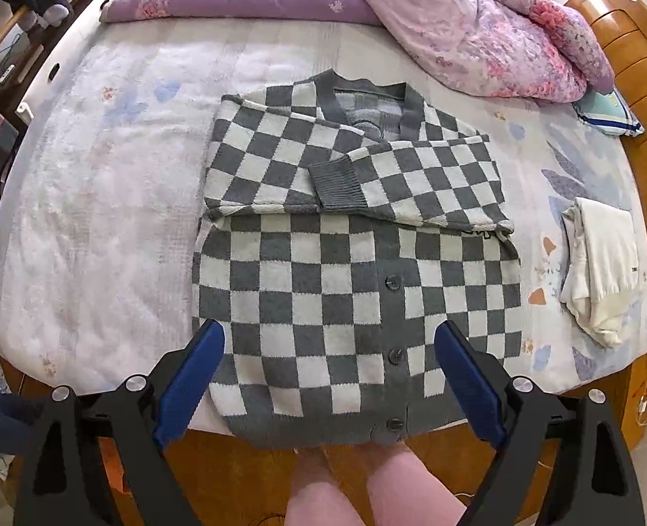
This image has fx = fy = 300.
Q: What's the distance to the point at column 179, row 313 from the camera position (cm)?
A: roughly 40.5 centimetres
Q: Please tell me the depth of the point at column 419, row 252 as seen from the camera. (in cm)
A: roughly 46.6 centimetres
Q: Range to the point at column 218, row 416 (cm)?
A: roughly 38.4 centimetres
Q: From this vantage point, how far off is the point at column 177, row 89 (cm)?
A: roughly 46.4 centimetres
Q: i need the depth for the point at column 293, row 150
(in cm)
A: roughly 45.8 centimetres
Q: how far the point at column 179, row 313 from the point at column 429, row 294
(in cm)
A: roughly 38.7 centimetres
